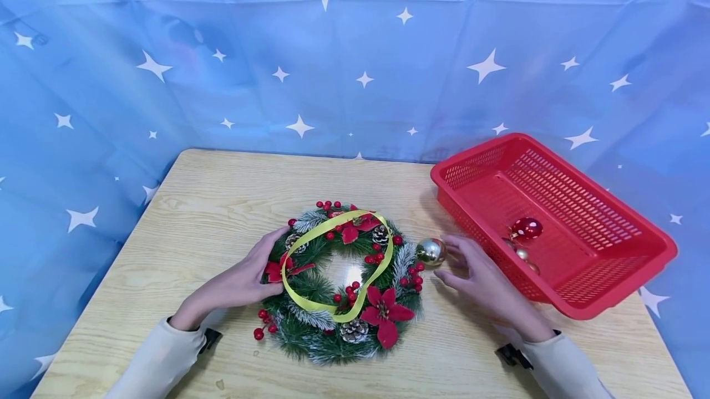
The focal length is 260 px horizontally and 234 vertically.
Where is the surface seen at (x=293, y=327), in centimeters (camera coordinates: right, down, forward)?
(-8.1, 21.6, 39.7)

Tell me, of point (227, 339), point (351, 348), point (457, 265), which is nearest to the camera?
point (351, 348)

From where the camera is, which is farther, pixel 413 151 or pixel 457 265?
pixel 413 151

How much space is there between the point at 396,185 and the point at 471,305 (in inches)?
12.16

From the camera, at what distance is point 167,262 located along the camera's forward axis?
19.85 inches

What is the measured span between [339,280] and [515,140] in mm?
501

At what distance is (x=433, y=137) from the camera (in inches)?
23.45

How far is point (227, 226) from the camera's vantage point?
1.822ft

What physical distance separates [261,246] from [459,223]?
0.40 metres

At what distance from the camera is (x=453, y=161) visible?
519mm

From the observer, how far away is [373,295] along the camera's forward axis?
40.9cm

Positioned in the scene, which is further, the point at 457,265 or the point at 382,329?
the point at 457,265

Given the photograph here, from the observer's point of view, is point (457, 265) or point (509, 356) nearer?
point (509, 356)

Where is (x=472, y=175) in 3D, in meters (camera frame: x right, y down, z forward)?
(0.285, -0.060, 0.595)

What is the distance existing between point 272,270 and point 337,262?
0.13 meters

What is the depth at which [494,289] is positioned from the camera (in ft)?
1.28

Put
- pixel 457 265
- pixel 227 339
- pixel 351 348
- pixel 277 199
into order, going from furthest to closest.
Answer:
1. pixel 277 199
2. pixel 457 265
3. pixel 227 339
4. pixel 351 348

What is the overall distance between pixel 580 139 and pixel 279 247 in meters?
0.67

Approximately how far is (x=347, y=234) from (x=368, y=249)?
2.62 inches

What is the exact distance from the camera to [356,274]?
495 mm

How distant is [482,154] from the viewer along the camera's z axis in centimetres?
55.8

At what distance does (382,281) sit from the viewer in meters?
0.44

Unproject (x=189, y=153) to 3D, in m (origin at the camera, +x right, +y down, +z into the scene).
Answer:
(-0.404, -0.129, 0.671)
